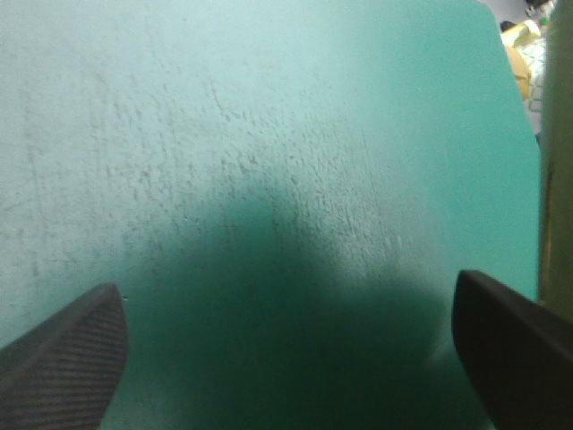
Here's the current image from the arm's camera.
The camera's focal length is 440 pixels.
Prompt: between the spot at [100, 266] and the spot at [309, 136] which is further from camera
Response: the spot at [309, 136]

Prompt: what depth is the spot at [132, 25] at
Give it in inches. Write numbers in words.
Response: fifteen inches

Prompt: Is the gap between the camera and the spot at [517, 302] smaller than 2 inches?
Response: no

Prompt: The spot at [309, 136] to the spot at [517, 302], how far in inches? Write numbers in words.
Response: fifteen inches

